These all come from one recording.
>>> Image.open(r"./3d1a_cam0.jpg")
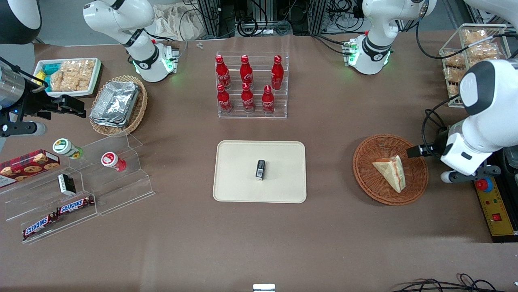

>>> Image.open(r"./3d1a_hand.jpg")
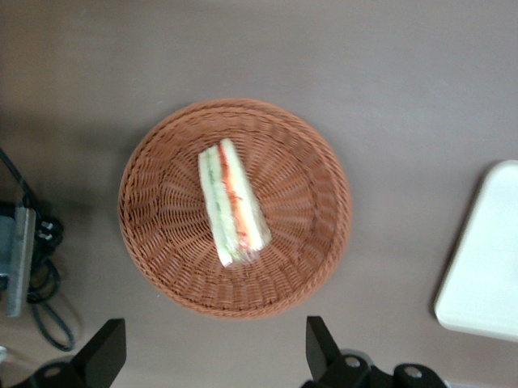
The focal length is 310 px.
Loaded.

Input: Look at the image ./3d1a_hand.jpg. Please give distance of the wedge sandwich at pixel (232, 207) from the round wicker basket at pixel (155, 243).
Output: 6.0 in
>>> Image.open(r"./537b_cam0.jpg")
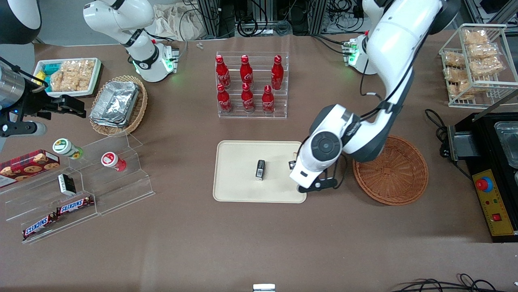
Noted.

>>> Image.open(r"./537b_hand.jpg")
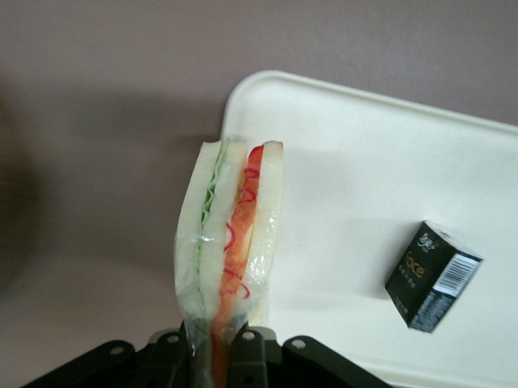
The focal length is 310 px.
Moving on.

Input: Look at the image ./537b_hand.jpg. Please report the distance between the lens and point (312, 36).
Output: 9.0 in
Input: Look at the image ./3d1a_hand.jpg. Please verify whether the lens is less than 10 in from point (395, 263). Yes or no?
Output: no
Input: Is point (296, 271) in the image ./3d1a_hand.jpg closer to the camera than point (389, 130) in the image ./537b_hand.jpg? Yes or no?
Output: no
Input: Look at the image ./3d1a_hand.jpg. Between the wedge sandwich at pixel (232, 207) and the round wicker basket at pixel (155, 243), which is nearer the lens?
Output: the wedge sandwich
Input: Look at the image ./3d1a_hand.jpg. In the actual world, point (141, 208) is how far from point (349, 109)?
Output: 11.9 in
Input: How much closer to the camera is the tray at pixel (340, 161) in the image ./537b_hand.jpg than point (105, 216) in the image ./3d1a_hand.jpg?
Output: 7.7 in
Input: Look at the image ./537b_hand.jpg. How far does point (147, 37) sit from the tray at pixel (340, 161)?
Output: 6.9 in
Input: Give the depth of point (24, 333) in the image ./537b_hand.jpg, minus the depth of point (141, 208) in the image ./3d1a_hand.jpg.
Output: -3.8 in
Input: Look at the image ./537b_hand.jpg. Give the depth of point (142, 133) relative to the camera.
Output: 10.0 in
